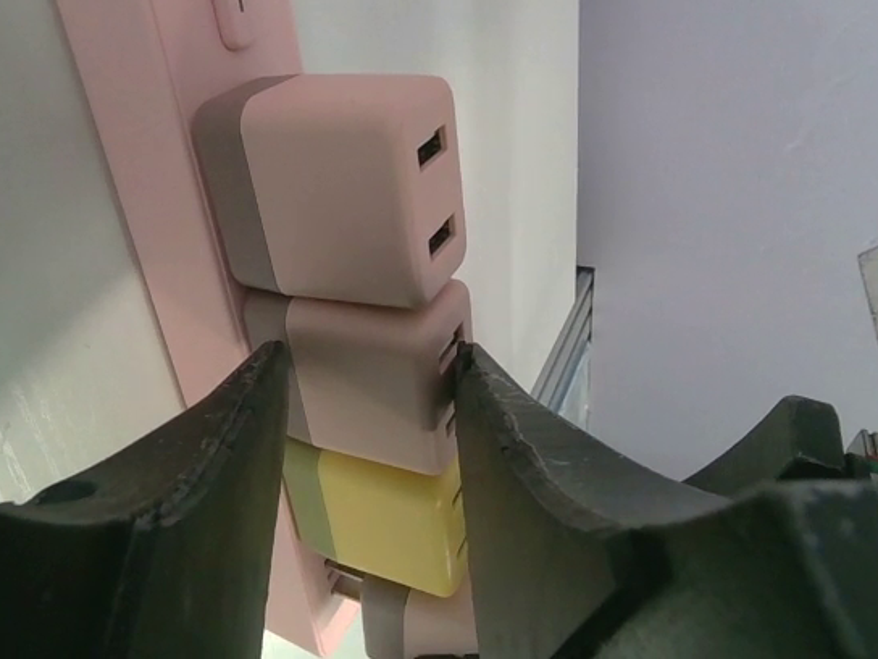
sideways offset the plug at (328, 149) vs gripper
Measure in centimeters. Use a full sentence.
Answer: Lining my fingers up with the plug at (328, 149) takes a sideways move of 0.7 cm to the left.
Tell me which way, left or right, the TCP should go for the pink power strip. Use a full sentence.
Answer: Horizontally, the pink power strip is offset from the gripper to the left.
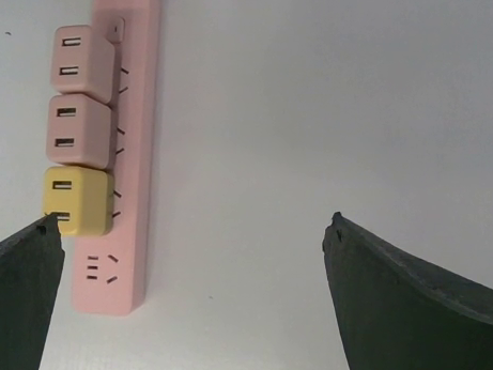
sideways offset the yellow plug vs gripper
Measure in centimeters. Use a full sentence.
Answer: Lining my fingers up with the yellow plug takes a sideways move of 6.8 cm to the left.
Tell me which way, left or right, the TCP should go for the pink power strip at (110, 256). Use a full sentence.
Answer: Horizontally, the pink power strip is offset from the gripper to the left.
